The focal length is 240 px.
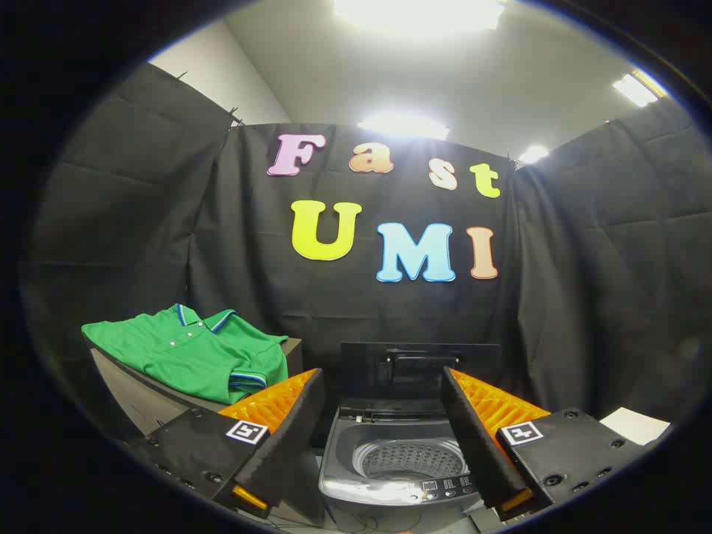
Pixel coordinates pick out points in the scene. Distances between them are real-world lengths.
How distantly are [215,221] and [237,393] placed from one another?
0.999 m

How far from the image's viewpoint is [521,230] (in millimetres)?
1099

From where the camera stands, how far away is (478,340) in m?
1.014

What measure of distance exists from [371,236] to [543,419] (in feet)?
3.557

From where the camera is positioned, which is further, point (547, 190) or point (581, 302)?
point (547, 190)

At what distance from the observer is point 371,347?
47.0 centimetres

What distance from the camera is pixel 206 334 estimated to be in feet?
1.227

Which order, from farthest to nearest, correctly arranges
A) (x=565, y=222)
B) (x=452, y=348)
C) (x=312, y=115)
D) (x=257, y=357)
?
(x=312, y=115) > (x=565, y=222) > (x=452, y=348) > (x=257, y=357)

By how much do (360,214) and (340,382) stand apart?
0.880 m

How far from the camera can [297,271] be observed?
3.458 ft

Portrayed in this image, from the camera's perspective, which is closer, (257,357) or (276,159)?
(257,357)

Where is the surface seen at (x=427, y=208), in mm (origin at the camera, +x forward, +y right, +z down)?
(1146, 350, -343)

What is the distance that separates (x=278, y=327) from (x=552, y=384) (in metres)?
1.234

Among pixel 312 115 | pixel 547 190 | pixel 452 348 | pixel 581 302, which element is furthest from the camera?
pixel 312 115

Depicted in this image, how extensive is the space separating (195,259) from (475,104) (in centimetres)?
308.8

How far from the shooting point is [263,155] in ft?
3.660

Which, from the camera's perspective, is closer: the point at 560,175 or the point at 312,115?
the point at 560,175

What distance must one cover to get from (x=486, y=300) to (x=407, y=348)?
2.611 feet

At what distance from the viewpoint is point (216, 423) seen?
63 millimetres

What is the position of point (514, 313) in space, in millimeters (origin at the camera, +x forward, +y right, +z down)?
(974, 759, 254)

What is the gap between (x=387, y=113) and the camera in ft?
8.112

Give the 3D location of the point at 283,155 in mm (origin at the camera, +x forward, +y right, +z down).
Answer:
(1143, -408, -686)

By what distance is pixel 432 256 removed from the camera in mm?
1079
